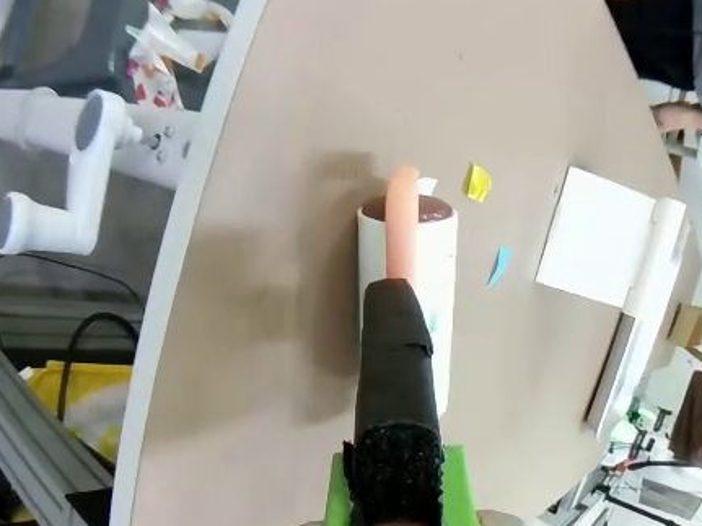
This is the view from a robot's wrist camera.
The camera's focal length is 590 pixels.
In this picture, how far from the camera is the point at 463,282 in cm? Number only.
37.3

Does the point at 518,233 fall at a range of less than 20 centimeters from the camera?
no

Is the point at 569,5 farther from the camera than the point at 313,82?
yes

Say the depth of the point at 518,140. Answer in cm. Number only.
37.7

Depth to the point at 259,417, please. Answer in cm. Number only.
25.5

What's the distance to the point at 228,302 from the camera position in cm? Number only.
22.4

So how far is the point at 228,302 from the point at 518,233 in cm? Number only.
26.5

